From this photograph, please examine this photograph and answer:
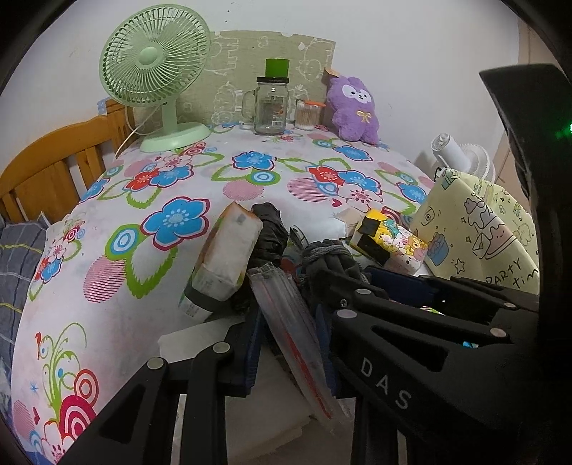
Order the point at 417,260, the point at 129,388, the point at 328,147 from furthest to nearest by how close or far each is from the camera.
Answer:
the point at 328,147 → the point at 417,260 → the point at 129,388

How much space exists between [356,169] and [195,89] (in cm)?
46.7

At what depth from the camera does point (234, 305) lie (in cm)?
13.2

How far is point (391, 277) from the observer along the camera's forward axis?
0.432 feet

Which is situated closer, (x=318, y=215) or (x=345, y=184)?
(x=318, y=215)

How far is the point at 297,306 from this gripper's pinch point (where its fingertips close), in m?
0.025

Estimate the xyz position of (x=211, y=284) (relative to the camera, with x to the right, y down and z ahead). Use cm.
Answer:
(-3.9, 1.8, 10.6)

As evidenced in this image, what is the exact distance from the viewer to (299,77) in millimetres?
469

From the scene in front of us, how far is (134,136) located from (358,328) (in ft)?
2.244

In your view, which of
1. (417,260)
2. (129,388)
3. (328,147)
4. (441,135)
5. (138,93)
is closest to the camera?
(129,388)

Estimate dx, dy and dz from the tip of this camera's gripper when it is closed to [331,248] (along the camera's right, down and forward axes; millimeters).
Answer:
(31, -36, 24)

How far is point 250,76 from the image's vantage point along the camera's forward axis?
44.2 cm

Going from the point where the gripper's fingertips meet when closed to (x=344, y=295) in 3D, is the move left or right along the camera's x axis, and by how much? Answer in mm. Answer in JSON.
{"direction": "right", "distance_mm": 26}

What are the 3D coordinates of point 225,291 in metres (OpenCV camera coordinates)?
(-0.032, 0.021, 0.108)

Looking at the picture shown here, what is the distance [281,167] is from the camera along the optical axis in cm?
33.0

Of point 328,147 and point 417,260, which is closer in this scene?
point 417,260

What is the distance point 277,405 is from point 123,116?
0.671 m

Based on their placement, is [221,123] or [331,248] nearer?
[331,248]

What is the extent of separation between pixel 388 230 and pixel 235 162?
25.7 cm

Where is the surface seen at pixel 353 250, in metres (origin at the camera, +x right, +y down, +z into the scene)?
(0.065, 0.000, 0.214)

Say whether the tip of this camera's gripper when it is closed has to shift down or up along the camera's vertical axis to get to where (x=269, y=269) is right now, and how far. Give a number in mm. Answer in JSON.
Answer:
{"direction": "up", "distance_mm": 24}

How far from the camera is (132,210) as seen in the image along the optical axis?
22.8cm

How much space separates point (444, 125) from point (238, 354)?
3.369 feet

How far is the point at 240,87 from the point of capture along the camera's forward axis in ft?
1.503

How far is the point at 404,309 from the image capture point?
70 millimetres

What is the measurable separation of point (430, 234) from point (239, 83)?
1.863ft

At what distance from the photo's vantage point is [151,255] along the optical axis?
7.21 inches
